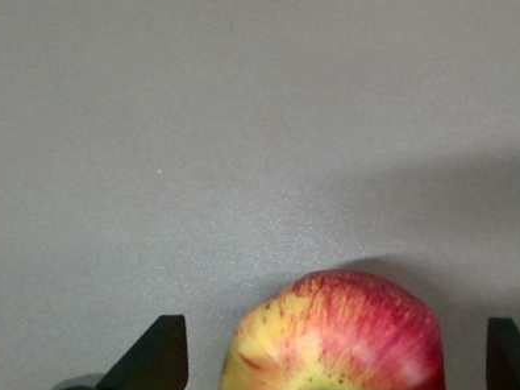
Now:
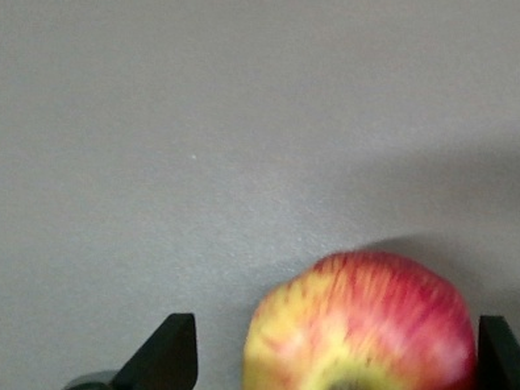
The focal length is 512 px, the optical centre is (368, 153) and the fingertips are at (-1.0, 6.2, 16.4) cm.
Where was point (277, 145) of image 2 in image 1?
[242, 163]
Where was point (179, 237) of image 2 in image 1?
[142, 249]
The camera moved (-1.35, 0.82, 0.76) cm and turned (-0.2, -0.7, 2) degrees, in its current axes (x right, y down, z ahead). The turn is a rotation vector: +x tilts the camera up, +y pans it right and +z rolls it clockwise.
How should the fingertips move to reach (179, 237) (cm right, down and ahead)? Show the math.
Same point in image 1: (142, 249)
Lens distortion: small
Corrected for the turn = (142, 249) rotated by (0.2, 0.7, -2) degrees = (153, 254)
Shift in x = 153 - 179 = -26 px
Pixels from centre = 153 - 368 = -215 px
Depth = (focal length · move right - pixels from centre · move ahead) / shift = (512 · (-1.35) - (-215) · 0.76) / (-26) = (-691.2 - (-163.4)) / (-26) = -527.8 / (-26) = 20.3 cm
Right of the camera = (x - centre x) · depth / focal length = (179 - 368) · 20.3 / 512 = -7.5 cm
Down from the camera = (y - centre y) · depth / focal length = (237 - 153) · 20.3 / 512 = 3.3 cm
From the fingertips = (right, down, depth) - fingertips = (-7.5, 3.3, 20.3) - (-1.0, 6.2, 16.4) = (-6.5, -2.9, 3.9) cm
Is that point where the fingertips would close? no
